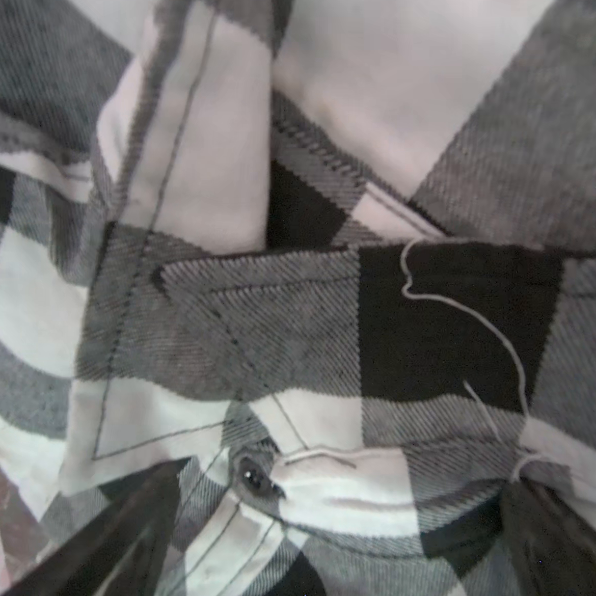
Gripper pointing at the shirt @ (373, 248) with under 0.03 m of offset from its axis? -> No
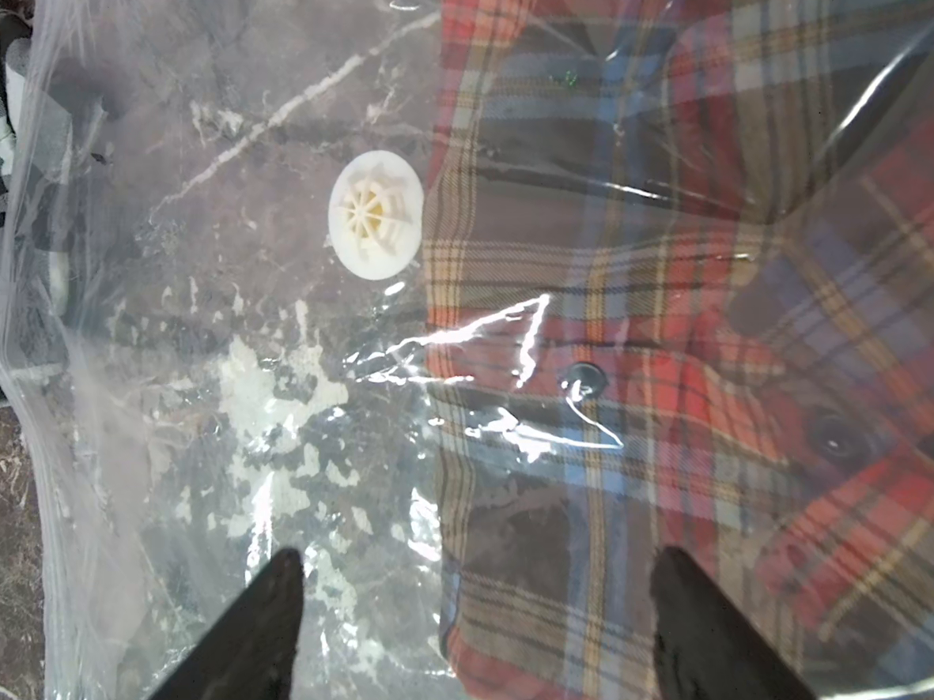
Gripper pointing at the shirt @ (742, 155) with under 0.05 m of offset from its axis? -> No
